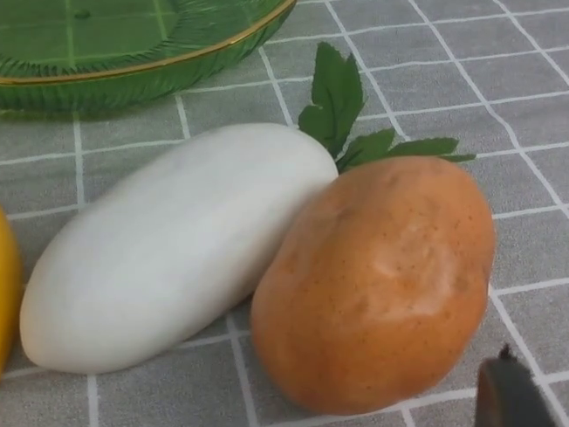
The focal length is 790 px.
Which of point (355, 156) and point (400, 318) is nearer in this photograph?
point (400, 318)

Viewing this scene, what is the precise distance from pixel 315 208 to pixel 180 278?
0.163 feet

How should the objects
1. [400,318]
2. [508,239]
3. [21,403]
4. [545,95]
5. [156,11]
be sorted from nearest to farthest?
[400,318] → [21,403] → [508,239] → [545,95] → [156,11]

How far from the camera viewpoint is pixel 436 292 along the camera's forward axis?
22.7cm

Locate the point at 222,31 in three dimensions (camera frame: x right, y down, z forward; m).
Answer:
(-0.034, -0.098, 0.429)

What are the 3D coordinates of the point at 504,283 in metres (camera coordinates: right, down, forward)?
(0.082, 0.026, 0.296)

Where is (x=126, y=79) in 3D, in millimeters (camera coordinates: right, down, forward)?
(-69, -58, 345)

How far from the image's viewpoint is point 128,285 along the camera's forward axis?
249mm

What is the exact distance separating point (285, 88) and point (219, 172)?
0.13 m

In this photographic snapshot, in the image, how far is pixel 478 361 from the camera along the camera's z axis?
26.8cm

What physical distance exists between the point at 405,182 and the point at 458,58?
0.20 m

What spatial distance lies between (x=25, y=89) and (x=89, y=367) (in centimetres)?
14.5

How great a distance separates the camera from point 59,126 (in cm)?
36.7

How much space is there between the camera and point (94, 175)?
340 mm

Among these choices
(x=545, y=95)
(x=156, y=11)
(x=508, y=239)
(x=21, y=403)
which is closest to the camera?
(x=21, y=403)

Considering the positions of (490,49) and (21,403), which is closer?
(21,403)

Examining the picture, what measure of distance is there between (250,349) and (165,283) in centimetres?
4.0

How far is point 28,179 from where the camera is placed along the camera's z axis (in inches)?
13.28

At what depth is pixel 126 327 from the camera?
247 millimetres

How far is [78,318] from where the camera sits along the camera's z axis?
0.799ft

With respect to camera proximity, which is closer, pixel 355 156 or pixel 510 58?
pixel 355 156

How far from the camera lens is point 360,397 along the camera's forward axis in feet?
0.74
